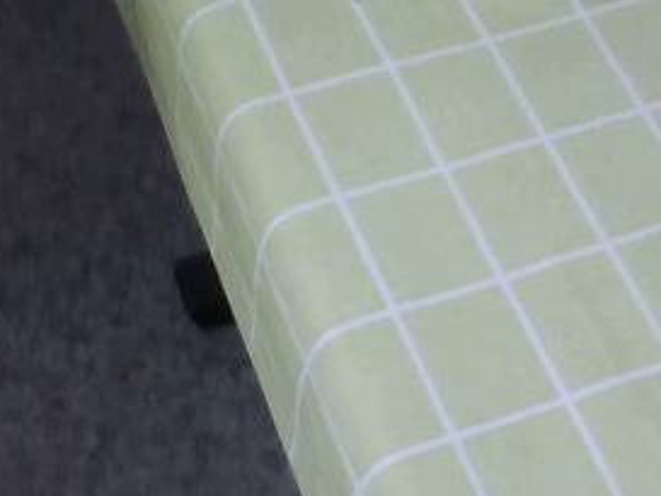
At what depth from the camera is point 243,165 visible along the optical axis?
530 mm

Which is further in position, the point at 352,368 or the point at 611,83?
the point at 611,83

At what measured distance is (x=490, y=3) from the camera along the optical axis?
56.2 cm

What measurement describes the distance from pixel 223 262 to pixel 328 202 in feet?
0.30

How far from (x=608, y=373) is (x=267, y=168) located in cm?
14.0

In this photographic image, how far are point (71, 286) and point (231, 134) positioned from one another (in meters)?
0.76

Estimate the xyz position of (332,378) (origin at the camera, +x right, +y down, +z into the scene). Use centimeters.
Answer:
(0.1, 4.3, 48.4)

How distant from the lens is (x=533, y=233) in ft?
1.67

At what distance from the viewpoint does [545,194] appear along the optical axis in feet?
1.70

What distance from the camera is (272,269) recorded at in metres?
0.52

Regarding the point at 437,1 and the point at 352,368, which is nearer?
the point at 352,368

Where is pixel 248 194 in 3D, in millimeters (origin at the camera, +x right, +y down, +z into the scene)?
(-30, -19, 527)

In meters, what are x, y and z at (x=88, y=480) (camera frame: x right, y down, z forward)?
(-0.194, 0.187, 1.172)

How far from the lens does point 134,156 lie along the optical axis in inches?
52.79

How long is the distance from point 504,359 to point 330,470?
0.231ft

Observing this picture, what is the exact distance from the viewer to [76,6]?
1.43 meters

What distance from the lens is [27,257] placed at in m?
1.28

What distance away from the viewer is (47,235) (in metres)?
1.29

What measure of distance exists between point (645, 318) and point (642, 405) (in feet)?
0.11

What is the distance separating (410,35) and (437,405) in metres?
0.15
